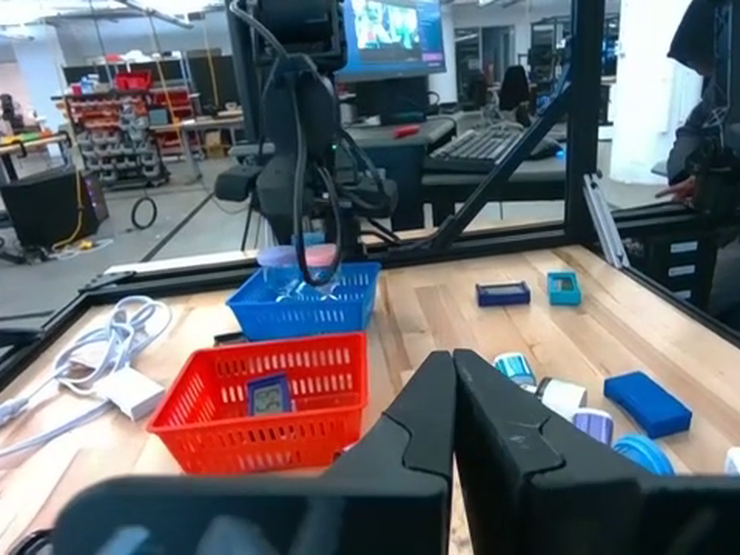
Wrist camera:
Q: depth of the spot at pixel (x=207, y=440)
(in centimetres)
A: Approximately 35.3 centimetres.
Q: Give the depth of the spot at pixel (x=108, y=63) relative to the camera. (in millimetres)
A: Close to 4441 millimetres.
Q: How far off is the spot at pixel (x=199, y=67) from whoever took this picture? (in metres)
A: Maybe 4.666 metres.
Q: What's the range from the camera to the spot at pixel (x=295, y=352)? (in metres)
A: It's roughly 0.445 metres from the lens.
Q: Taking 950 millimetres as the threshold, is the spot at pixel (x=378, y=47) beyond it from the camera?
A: Yes
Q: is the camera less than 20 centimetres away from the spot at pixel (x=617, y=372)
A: No
